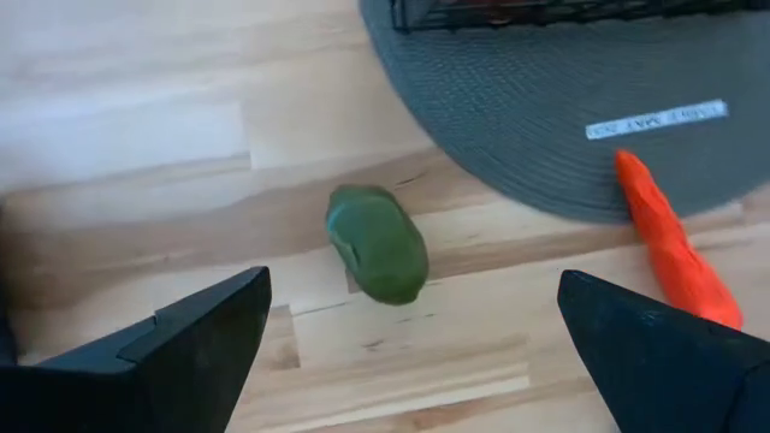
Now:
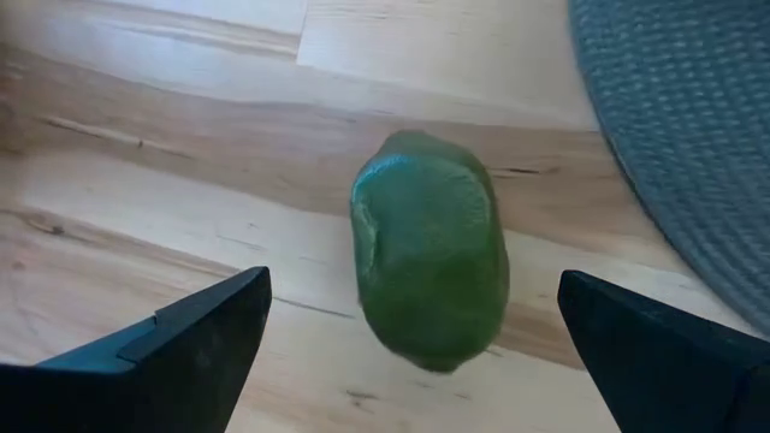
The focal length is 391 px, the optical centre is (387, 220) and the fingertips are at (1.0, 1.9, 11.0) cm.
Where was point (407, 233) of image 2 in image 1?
[366, 242]
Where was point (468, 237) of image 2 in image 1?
[395, 230]
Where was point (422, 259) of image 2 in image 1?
[378, 251]
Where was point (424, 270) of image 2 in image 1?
[382, 255]
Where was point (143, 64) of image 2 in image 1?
[146, 206]
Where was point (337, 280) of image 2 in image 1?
[334, 285]
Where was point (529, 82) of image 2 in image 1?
[389, 132]
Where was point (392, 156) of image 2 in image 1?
[341, 205]
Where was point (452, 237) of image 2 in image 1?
[388, 233]
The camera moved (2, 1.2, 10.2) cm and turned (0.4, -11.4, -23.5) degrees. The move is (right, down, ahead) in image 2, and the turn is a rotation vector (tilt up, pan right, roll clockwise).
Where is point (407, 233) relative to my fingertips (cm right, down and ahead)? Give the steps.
In image 1: (366, 242)
Lens distortion: small
Corrected for the turn = (366, 242) rotated by (-0.4, 11.4, 23.5) degrees = (434, 250)
Shift in x = 434 - 407 = 27 px
Pixels from centre = 434 - 387 = 47 px
Depth = (focal length · move right - pixels from centre · move ahead) / shift = (391 · 2 - 47 · 10.2) / 27 = (782 - 479.4) / 27 = 302.6 / 27 = 11.2 cm
Right of the camera = (x - centre x) · depth / focal length = (407 - 387) · 11.2 / 391 = 0.6 cm
Down from the camera = (y - centre y) · depth / focal length = (233 - 220) · 11.2 / 391 = 0.4 cm
Offset = (right, down, depth) - fingertips = (0.6, 0.4, 11.2) - (1.0, 1.9, 11.0) = (-0.4, -1.5, 0.2) cm
Would the fingertips close on that exact spot? maybe
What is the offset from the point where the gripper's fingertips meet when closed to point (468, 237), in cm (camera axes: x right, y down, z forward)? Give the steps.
In image 1: (395, 230)
Lens distortion: small
Corrected for the turn = (395, 230) rotated by (-0.4, 11.4, 23.5) degrees = (467, 251)
Shift in y = 251 - 237 = 14 px
Pixels from centre = 251 - 220 = 31 px
Depth = (focal length · move down - pixels from centre · move ahead) / shift = (391 · 1.2 - 31 · 10.2) / 14 = (469.2 - 316.2) / 14 = 153 / 14 = 10.9 cm
Right of the camera = (x - centre x) · depth / focal length = (468 - 387) · 10.9 / 391 = 2.3 cm
Down from the camera = (y - centre y) · depth / focal length = (237 - 220) · 10.9 / 391 = 0.5 cm
Offset = (right, down, depth) - fingertips = (2.3, 0.5, 10.9) - (1.0, 1.9, 11.0) = (1.3, -1.4, -0.1) cm
Would the fingertips close on that exact spot? maybe
